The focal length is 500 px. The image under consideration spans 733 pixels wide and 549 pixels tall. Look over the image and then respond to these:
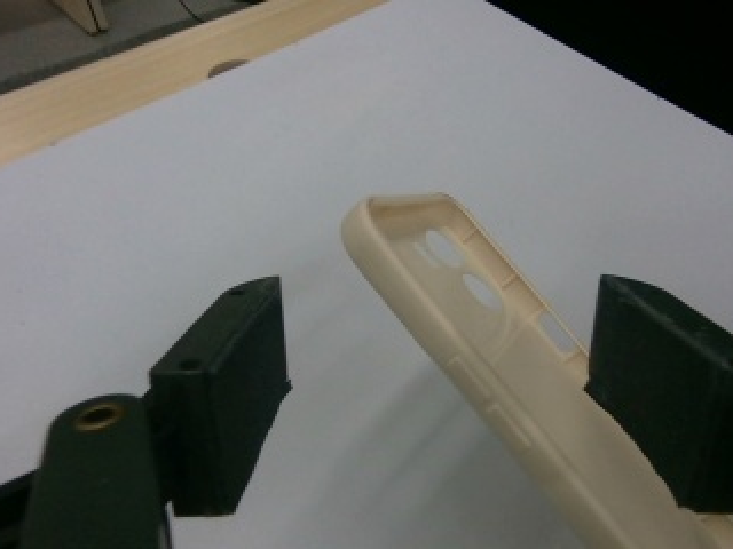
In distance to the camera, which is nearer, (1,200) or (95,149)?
(1,200)

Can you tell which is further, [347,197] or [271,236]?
[347,197]

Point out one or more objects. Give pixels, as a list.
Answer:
- case (486, 330)

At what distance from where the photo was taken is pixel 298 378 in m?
0.25

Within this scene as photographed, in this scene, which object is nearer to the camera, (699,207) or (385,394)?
(385,394)

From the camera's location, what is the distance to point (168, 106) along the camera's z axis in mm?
361

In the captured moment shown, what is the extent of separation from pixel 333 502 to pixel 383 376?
6.4 cm

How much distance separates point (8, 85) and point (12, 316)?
142.5cm

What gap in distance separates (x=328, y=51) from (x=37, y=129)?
22.2 cm

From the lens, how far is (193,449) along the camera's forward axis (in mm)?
70

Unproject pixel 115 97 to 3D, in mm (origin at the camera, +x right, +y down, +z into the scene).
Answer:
(-190, -135, 390)

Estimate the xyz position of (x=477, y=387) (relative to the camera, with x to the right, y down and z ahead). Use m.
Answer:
(0.024, 0.025, 0.106)

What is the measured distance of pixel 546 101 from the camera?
39.5cm

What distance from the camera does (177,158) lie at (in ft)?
1.09

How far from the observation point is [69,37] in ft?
4.90

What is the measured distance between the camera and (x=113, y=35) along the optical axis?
1.51 m

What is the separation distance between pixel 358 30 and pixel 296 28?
6.6cm

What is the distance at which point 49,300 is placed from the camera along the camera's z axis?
266mm
